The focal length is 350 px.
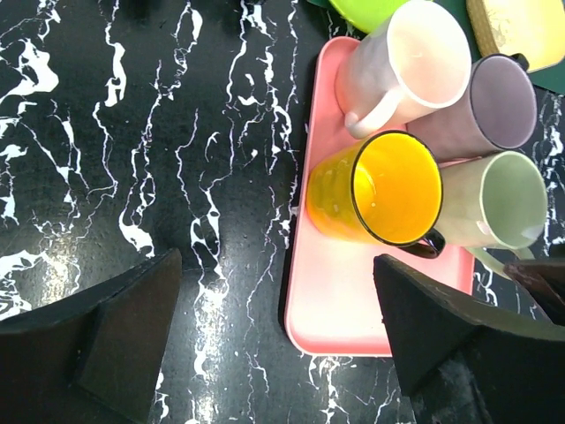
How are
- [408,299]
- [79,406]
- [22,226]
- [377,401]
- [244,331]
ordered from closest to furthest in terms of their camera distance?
1. [79,406]
2. [408,299]
3. [22,226]
4. [244,331]
5. [377,401]

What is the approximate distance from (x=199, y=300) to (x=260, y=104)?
18.1 cm

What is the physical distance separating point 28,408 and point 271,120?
28.6 cm

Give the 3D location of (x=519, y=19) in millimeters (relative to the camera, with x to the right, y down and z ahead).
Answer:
(308, -255, 445)

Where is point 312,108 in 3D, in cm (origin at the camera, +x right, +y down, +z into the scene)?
(2.7, -10.0, 32.2)

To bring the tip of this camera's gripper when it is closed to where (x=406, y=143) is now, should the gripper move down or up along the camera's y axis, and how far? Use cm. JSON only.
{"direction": "up", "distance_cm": 7.5}

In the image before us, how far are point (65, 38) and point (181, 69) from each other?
8.5 centimetres

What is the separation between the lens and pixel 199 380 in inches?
11.08

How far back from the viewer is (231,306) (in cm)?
29.5

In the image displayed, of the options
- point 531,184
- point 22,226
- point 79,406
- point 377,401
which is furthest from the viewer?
point 377,401

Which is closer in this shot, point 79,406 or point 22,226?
point 79,406

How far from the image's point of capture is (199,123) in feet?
0.959

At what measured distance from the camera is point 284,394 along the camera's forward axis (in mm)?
308

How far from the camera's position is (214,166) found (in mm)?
295

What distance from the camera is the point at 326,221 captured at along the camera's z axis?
29.0cm

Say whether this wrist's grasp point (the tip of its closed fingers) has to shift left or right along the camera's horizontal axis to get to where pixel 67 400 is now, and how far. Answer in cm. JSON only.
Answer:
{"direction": "left", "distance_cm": 4.2}

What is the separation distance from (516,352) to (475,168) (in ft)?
0.923

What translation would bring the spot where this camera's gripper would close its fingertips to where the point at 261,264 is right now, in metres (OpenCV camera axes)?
(-0.018, 0.024, 0.157)

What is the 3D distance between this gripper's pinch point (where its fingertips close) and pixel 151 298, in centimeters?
5.7

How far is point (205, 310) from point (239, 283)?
1.41 inches

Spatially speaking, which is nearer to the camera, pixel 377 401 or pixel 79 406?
pixel 79 406

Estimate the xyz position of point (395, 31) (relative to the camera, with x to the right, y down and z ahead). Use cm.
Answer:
(9.0, -14.9, 27.6)

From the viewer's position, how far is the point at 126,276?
107 millimetres

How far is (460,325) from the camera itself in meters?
0.080

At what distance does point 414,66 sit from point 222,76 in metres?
0.174

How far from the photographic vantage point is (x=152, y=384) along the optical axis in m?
0.113
